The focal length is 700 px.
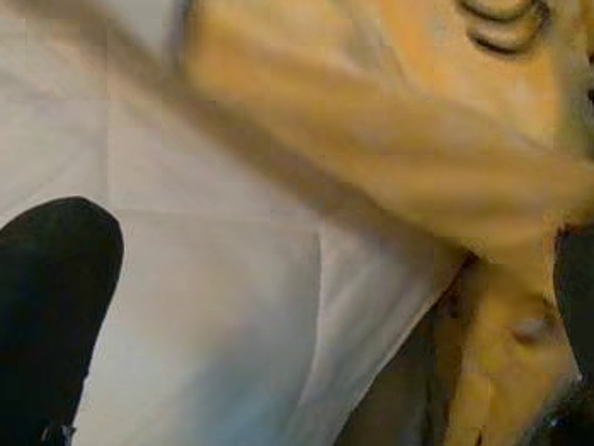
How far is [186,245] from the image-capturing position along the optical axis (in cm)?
30.0

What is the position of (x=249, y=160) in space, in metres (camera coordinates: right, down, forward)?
(-0.022, -0.028, 0.319)

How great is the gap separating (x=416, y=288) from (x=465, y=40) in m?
0.148

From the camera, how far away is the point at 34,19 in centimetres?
32.9

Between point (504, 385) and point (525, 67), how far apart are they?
8.55 inches

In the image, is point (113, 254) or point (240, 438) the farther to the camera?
point (240, 438)

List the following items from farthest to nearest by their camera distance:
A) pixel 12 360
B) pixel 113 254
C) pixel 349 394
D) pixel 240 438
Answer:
pixel 349 394
pixel 240 438
pixel 113 254
pixel 12 360

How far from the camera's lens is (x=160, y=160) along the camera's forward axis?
1.012 ft

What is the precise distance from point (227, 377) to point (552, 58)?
0.187m

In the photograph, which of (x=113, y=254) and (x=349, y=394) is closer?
(x=113, y=254)

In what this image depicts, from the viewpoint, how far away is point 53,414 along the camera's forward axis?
0.077 metres

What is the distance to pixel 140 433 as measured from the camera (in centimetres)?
27.9

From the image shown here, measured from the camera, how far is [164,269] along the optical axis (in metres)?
0.294

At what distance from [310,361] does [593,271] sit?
24.2 cm

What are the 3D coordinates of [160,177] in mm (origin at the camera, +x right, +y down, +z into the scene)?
(-60, -20, 306)

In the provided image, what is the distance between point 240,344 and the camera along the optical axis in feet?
0.992

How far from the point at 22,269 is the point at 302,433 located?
277mm

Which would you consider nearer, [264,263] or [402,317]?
[264,263]

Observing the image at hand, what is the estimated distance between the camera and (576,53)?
29.9 centimetres

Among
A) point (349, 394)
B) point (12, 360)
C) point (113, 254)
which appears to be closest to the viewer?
point (12, 360)

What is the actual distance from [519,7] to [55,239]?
245 millimetres

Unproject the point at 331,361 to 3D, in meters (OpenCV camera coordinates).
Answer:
(0.016, 0.066, 0.338)

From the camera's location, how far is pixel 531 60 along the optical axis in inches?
10.97
